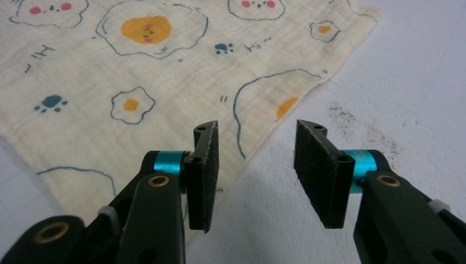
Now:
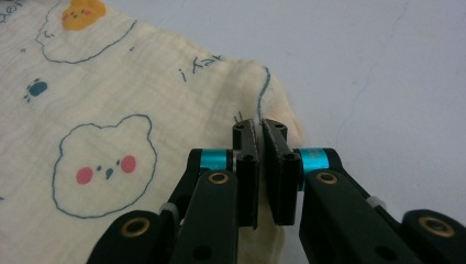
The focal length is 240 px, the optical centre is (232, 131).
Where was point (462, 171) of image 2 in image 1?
[425, 30]
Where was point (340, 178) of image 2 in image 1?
on the gripper
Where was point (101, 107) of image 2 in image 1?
out of view
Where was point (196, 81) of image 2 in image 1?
out of view
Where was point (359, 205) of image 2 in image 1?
on the gripper
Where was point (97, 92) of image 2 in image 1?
out of view
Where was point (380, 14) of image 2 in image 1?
out of view
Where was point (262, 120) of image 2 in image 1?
on the gripper
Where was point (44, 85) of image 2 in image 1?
out of view
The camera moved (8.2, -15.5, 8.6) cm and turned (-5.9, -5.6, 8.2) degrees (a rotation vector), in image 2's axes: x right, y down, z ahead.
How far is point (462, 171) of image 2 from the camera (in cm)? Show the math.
In image 1: (425, 30)
Lens distortion: small
With the camera's turn undone = (425, 30) rotated by (5.9, 5.6, -8.2) degrees = (459, -45)
Parallax in y = -45 - 171 = -216 px
Pixels from centre = -45 - 131 = -176 px
Depth = (focal length · move down - pixels from centre · move ahead) / parallax = (240 · (-15.5) - (-176) · 8.6) / (-216) = (-3720 - (-1513.6)) / (-216) = -2206.4 / (-216) = 10.2 cm
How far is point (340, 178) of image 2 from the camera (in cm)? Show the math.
In image 1: it moves with the camera, so can't triangulate
Depth by eye ≈ 6.7 cm
